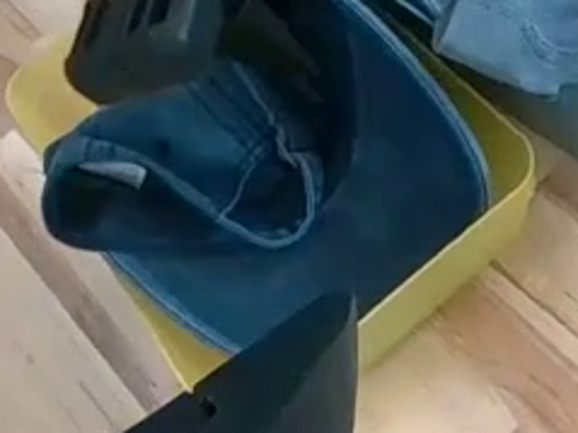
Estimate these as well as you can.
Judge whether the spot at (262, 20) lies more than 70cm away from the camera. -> No
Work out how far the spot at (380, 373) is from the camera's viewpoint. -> Approximately 39.5cm
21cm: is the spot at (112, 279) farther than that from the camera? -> Yes
